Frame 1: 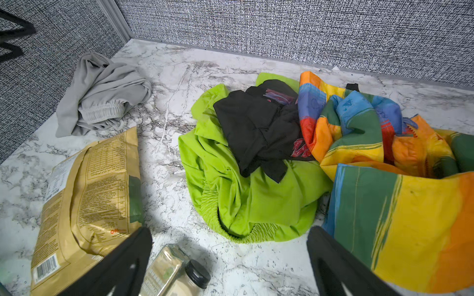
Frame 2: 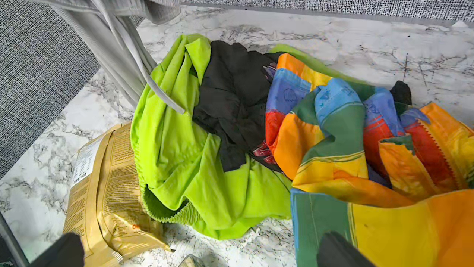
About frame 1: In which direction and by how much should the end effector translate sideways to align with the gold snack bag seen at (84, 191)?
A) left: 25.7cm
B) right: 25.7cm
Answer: A
